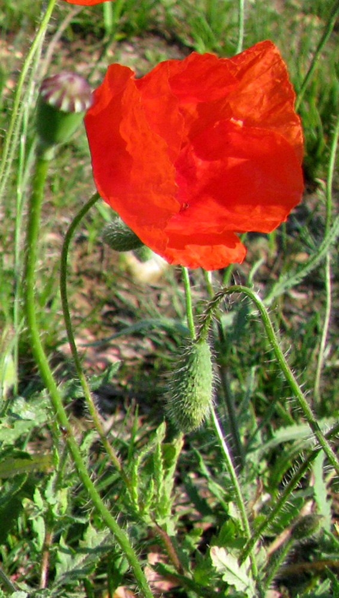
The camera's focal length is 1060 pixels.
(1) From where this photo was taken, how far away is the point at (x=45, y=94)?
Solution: 0.221 metres
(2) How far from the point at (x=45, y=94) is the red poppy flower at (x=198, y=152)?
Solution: 0.079 metres
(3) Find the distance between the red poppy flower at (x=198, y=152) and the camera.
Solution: 0.292 metres
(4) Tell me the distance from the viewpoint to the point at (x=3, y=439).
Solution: 0.302 metres
